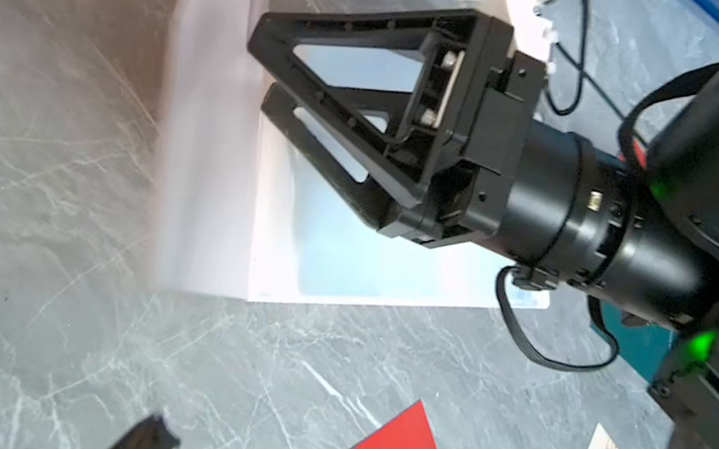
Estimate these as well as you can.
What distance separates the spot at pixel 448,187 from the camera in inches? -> 8.0 inches
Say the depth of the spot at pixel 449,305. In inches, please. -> 14.8 inches
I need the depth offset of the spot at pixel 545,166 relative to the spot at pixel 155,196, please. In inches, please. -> -3.1 inches
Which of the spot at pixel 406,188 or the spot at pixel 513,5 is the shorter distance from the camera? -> the spot at pixel 406,188
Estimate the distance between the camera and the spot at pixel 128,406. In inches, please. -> 11.0 inches
